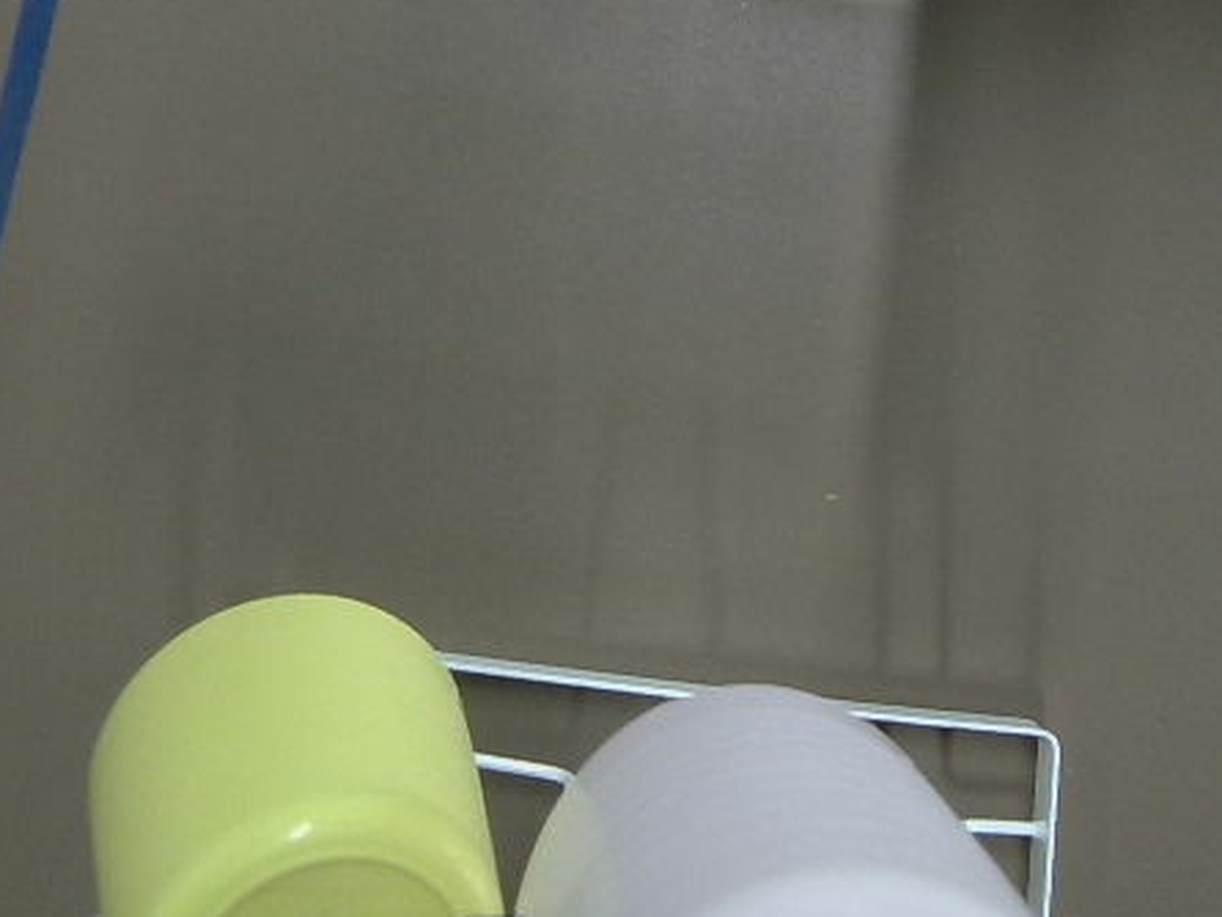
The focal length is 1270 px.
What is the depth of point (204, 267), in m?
0.361
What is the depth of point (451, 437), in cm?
35.7
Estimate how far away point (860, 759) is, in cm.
16.5
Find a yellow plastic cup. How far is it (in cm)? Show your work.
Pixel: (284, 767)
Endpoints: (91, 771), (473, 771)
Apparent size = 473 − 91 = 382 px
Physical size ≈ 6.9 cm
Distance from the camera = focal length × physical size ÷ apparent size = 1270 × 6.9 ÷ 382 = 22.9 cm
